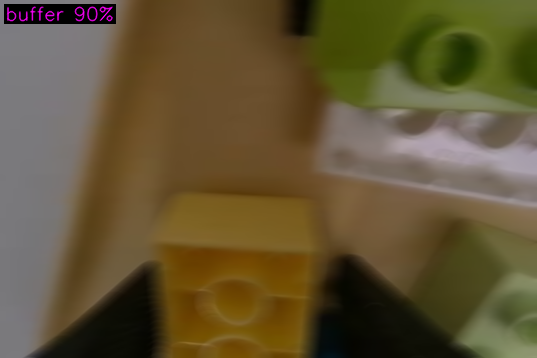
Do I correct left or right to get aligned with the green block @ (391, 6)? right
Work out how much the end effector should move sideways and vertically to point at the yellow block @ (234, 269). left 4 millimeters, up 18 millimeters
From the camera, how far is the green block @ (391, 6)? 51 millimeters
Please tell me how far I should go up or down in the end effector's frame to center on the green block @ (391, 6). up 68 millimeters
